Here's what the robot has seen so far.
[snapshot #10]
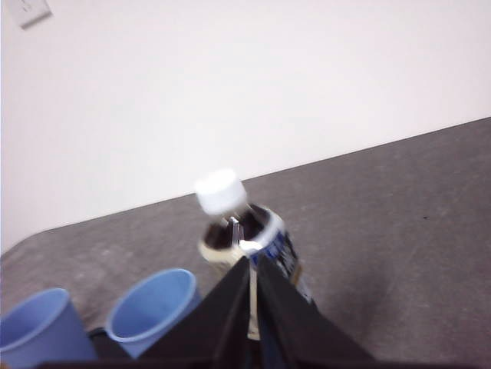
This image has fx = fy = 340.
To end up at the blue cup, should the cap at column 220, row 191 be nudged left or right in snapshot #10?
left
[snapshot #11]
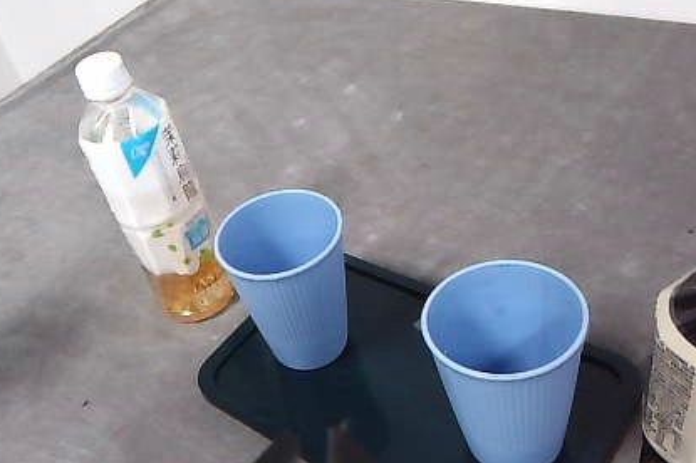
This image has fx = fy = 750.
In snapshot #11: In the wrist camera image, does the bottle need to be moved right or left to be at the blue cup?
right
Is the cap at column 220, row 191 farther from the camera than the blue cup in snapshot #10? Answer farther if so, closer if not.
closer
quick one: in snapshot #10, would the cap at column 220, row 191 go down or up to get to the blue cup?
down
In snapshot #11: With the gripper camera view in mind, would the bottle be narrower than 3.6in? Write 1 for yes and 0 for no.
1
